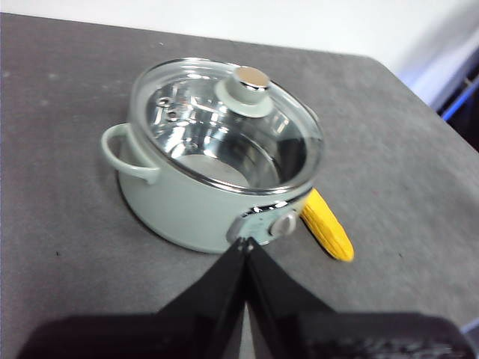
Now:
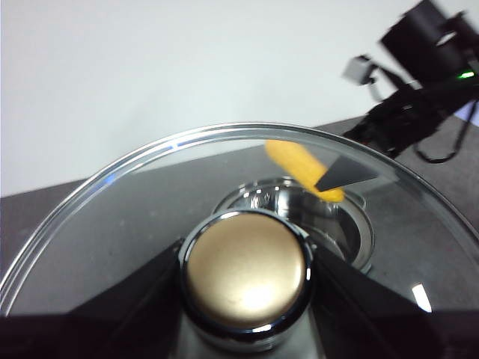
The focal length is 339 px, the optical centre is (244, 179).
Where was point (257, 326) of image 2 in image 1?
moved
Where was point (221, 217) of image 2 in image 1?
moved
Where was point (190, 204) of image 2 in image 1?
[106, 79]
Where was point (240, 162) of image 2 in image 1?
[177, 52]
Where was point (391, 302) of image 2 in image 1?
on the gripper
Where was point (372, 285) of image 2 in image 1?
on the gripper
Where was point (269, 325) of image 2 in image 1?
moved
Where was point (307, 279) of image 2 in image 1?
on the gripper
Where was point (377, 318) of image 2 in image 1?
on the gripper
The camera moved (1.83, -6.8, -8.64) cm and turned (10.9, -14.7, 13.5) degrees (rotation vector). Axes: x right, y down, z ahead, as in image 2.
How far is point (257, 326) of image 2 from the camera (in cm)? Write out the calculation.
Same point in image 1: it moved, so can't triangulate
Estimated depth ≈ 8.8 cm
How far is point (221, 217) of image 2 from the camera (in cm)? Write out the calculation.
Same point in image 1: it moved, so can't triangulate
Estimated depth ≈ 10.8 cm
